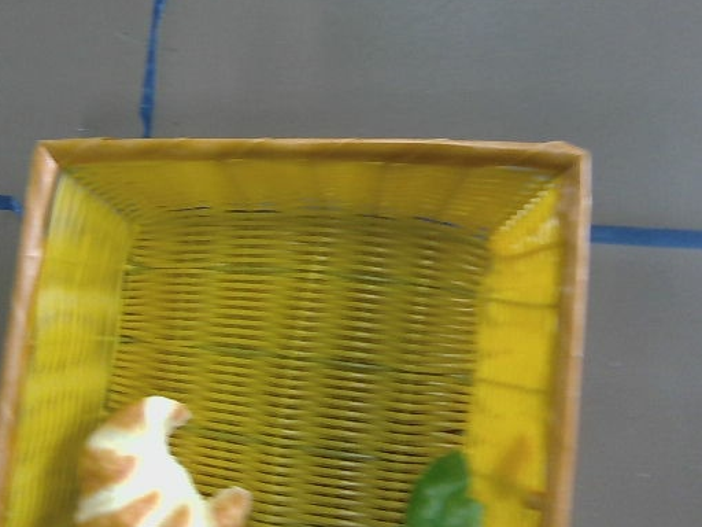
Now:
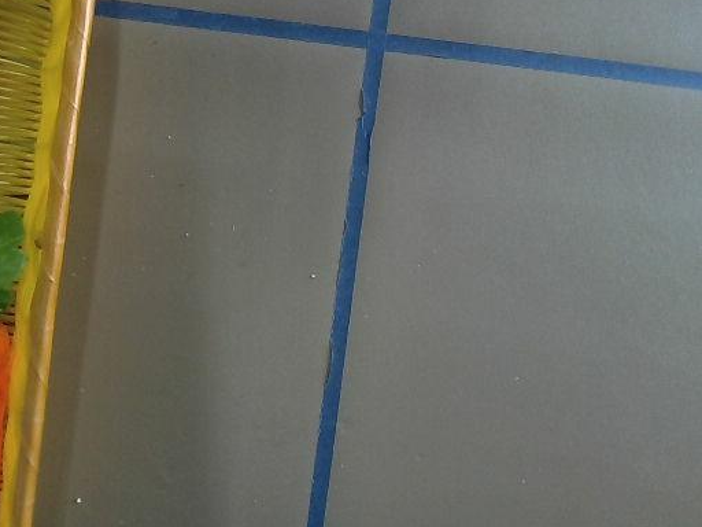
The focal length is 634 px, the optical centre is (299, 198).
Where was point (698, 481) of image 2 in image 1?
out of view
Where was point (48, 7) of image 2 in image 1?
[484, 236]
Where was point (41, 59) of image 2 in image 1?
[476, 288]
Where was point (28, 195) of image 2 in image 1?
[464, 431]
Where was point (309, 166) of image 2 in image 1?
out of view
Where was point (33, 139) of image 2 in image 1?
[469, 371]
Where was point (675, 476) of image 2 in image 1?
out of view
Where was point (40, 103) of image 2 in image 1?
[476, 333]
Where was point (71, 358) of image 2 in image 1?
out of view
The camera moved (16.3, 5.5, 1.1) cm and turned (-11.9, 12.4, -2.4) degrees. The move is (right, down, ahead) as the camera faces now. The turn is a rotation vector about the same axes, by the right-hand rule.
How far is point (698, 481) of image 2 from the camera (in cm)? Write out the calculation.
Same point in image 1: out of view, so can't triangulate
Depth by eye ~ 38.6 cm
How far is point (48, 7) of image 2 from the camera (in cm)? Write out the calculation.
Same point in image 1: (484, 236)
Lens distortion: small
Corrected for the turn = (484, 236) rotated by (11.9, -12.4, 2.4) degrees = (343, 109)
Parallax in x = 343 - 48 = 295 px
Pixels from centre = 343 - 299 = 44 px
Depth = (focal length * move right - pixels from centre * move ahead) / parallax = (634 * 16.3 - 44 * 1.1) / 295 = (10334.2 - 48.4) / 295 = 10285.8 / 295 = 34.9 cm
